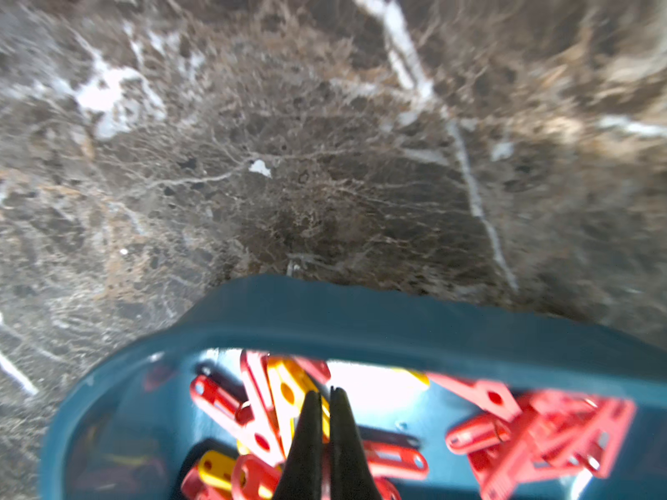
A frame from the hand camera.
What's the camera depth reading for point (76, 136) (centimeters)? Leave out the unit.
11
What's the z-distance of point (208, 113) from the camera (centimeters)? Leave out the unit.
11
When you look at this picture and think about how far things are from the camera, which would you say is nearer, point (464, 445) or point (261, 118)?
point (261, 118)
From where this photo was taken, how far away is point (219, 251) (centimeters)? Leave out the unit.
12
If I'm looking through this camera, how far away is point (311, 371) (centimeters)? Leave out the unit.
13
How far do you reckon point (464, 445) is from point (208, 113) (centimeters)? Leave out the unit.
19
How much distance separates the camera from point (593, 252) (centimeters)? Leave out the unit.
14
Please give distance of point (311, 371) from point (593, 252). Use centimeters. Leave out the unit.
14
